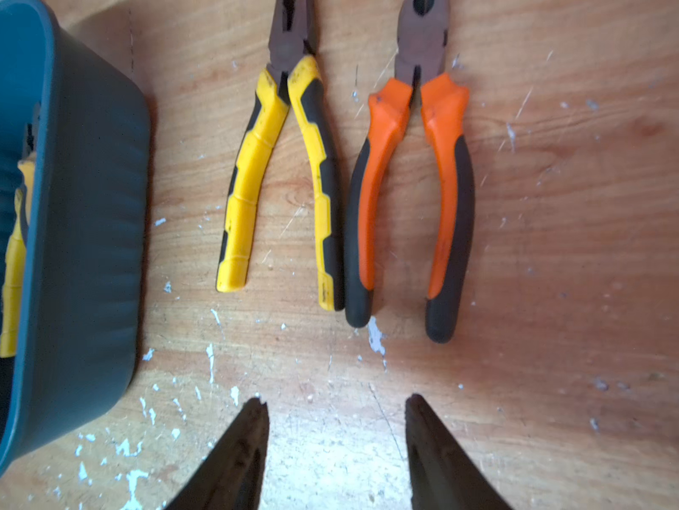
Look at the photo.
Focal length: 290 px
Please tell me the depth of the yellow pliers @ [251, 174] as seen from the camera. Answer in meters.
Roughly 0.160 m.
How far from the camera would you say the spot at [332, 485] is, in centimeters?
Around 14.6 cm.
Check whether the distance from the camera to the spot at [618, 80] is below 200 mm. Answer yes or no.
yes
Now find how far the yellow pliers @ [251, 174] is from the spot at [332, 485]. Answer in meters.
My estimate is 0.158 m.
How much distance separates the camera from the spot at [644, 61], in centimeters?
Approximately 11.7 cm.
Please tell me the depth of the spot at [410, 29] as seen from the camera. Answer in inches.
Roughly 5.2 in from the viewpoint.
